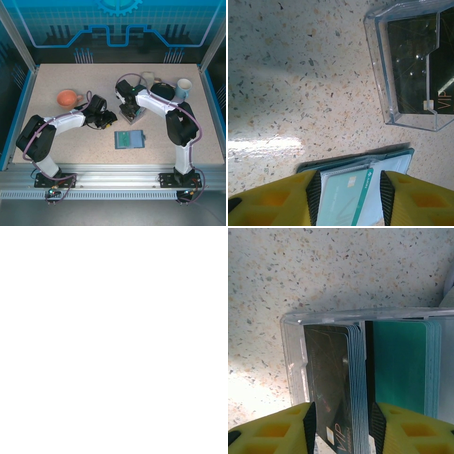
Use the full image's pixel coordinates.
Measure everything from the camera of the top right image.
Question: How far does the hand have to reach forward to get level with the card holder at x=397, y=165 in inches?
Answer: 3.9 in

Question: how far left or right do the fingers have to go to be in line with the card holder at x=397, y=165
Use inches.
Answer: 2.2 in to the right

